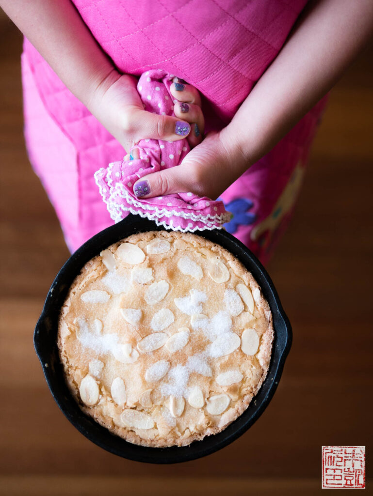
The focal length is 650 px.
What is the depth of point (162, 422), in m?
0.488
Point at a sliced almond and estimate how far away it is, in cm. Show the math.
Location: (137, 419)
Edge pixels: (121, 414), (153, 425)
Apparent span = sqrt((153 - 121)^2 + (425 - 414)^2) = 34 px
Physical span: about 2.5 cm
Depth = focal length * physical span / apparent span = 650 * 2.5 / 34 = 47.8 cm
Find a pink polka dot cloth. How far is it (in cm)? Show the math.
Location: (157, 161)
Edge pixels: (140, 76), (169, 226)
Apparent span = sqrt((169 - 140)^2 + (226 - 76)^2) = 153 px
Physical span: about 11.3 cm
Depth = focal length * physical span / apparent span = 650 * 11.3 / 153 = 48.0 cm
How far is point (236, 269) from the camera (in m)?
0.510
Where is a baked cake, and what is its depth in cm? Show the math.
Location: (165, 337)
Edge pixels: (132, 441), (195, 235)
Apparent span = sqrt((195 - 132)^2 + (441 - 235)^2) = 215 px
Physical span: about 16.5 cm
Depth = focal length * physical span / apparent span = 650 * 16.5 / 215 = 49.9 cm
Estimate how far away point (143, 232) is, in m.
0.512
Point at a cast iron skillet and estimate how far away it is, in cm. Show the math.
Location: (101, 432)
Edge pixels: (38, 321), (278, 377)
Apparent span = sqrt((278 - 38)^2 + (377 - 321)^2) = 246 px
Physical span: about 18.4 cm
Depth = focal length * physical span / apparent span = 650 * 18.4 / 246 = 48.6 cm
